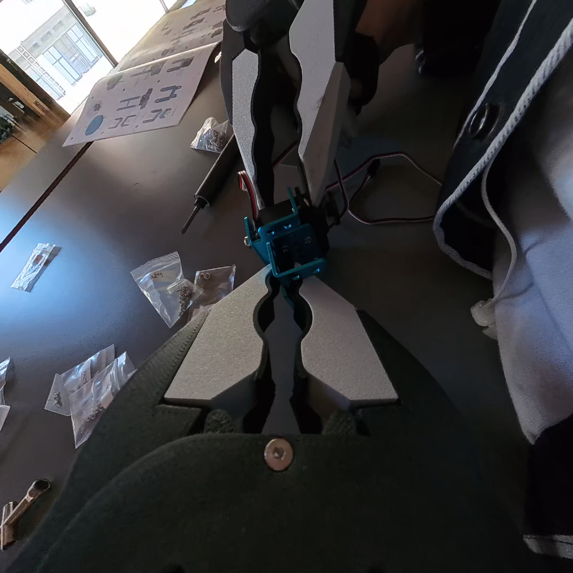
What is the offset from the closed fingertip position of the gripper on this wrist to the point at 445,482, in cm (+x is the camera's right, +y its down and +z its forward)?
(3.3, 5.4, -10.4)

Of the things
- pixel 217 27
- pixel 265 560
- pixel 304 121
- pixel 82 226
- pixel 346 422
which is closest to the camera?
pixel 265 560

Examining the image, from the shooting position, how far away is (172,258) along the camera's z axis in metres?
0.206

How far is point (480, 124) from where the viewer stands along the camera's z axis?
0.255 ft

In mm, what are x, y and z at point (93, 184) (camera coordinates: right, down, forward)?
(-274, -144, 341)

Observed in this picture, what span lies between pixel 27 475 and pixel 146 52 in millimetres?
727

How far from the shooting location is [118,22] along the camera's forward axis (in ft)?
9.461

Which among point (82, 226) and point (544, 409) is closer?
point (544, 409)

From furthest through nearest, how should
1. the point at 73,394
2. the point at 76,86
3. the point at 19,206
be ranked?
the point at 76,86 → the point at 19,206 → the point at 73,394

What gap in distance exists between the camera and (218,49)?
15.84 inches

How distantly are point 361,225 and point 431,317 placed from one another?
0.260 feet

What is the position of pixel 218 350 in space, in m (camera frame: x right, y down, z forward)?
(-0.022, 0.021, 0.079)

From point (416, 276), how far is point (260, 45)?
17.1 centimetres

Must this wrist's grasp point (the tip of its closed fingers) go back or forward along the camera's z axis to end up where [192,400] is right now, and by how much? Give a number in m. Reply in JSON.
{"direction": "back", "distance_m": 0.088}

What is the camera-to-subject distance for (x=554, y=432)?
3.52 inches

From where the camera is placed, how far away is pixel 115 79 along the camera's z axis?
456 millimetres

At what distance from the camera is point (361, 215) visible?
7.13 inches

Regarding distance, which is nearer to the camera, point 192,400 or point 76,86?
point 192,400

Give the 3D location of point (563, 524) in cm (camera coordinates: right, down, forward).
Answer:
(9.9, 8.5, 8.6)

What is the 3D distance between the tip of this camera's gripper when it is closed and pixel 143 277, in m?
0.127

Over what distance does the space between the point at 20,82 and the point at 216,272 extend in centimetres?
650.0

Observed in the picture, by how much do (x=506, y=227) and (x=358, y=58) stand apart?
0.405 ft

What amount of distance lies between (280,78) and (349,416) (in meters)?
0.200

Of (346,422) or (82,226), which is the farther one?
(82,226)

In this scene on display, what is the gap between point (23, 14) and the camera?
7.481 feet

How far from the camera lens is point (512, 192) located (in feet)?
0.283

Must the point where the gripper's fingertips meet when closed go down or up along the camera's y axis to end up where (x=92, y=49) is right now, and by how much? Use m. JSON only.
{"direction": "up", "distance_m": 2.699}
